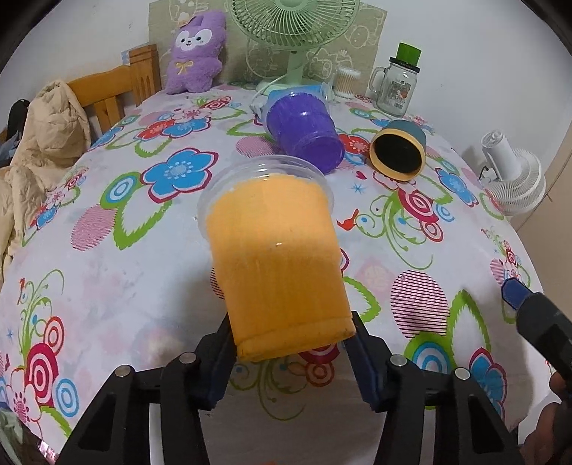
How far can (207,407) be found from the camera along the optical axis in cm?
5.7

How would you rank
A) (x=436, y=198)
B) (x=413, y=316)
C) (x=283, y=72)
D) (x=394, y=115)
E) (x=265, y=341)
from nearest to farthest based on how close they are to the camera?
(x=265, y=341), (x=413, y=316), (x=436, y=198), (x=394, y=115), (x=283, y=72)

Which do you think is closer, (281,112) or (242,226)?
(242,226)

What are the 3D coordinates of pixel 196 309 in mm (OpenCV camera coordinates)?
(-55, 47, 129)

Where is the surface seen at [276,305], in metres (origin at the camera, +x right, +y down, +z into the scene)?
(-0.004, 0.027, 0.081)

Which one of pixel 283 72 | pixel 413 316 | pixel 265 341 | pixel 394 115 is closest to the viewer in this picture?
pixel 265 341

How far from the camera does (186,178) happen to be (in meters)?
0.212

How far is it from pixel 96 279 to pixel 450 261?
30.6 cm

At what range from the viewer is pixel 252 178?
0.332 ft

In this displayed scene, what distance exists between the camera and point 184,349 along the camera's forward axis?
0.111 metres

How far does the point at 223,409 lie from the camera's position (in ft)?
0.302

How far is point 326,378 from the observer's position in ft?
0.357

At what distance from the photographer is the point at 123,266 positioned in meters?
0.141

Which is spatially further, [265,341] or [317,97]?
[317,97]

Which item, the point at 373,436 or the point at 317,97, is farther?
the point at 317,97

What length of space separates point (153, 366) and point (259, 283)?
90 mm

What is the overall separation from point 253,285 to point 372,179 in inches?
8.11

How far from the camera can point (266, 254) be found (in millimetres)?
87

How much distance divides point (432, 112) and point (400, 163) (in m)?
0.537

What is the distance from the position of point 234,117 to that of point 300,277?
31.7 centimetres

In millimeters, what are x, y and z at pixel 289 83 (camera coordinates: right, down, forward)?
(6, -325, 425)

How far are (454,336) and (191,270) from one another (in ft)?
0.662

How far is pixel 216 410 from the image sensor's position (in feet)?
0.298
